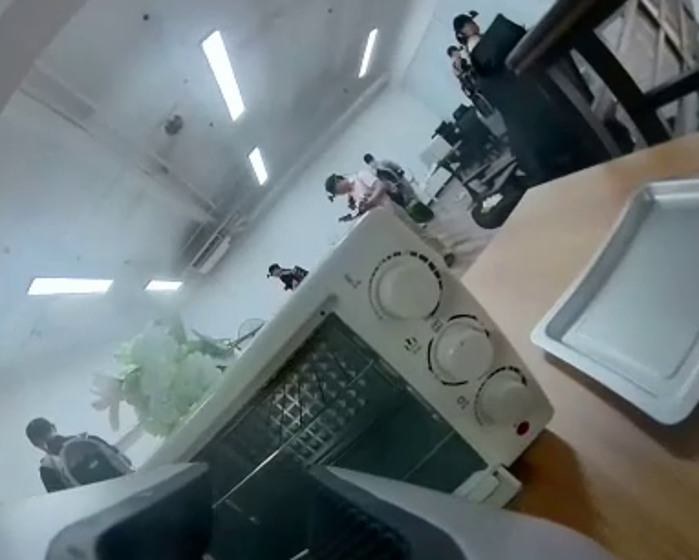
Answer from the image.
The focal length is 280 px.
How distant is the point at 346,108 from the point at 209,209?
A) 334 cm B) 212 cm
A) 334 cm
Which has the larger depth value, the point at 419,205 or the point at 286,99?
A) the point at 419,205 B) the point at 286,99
B) the point at 286,99
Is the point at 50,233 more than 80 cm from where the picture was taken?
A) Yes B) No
A) Yes
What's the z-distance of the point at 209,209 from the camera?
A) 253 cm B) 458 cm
B) 458 cm
